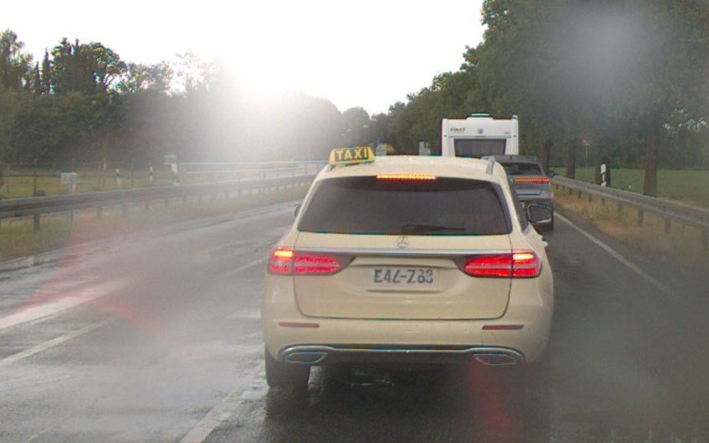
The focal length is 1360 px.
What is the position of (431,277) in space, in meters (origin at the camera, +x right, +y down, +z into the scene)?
(0.44, 0.31, 7.85)

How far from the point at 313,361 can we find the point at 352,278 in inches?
19.6

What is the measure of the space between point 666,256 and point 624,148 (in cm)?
4820

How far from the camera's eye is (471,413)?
7.81m

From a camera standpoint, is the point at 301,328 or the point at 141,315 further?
the point at 141,315

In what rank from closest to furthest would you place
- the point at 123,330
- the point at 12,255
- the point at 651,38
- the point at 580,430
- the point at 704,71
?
the point at 580,430, the point at 123,330, the point at 12,255, the point at 651,38, the point at 704,71

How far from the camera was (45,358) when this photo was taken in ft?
34.7

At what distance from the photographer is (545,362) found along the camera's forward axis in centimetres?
802

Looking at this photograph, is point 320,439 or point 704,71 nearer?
point 320,439

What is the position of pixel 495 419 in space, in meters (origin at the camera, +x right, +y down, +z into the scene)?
(0.81, 1.08, 7.77)

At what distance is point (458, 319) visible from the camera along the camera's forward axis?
7821 millimetres

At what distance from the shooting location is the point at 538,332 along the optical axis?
25.6 ft

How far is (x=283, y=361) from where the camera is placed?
312 inches

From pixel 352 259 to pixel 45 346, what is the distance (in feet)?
13.6

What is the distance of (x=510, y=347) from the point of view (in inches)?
307

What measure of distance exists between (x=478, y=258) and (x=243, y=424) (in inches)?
62.3

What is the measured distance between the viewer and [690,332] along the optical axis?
38.5 ft

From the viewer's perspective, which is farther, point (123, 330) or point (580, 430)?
point (123, 330)

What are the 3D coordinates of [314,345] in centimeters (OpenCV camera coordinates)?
(-22, 67, 786)

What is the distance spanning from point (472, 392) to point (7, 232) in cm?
1975

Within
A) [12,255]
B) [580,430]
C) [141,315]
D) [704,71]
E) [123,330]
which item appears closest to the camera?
[580,430]

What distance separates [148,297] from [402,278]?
776 cm

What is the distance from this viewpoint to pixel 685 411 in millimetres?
8170
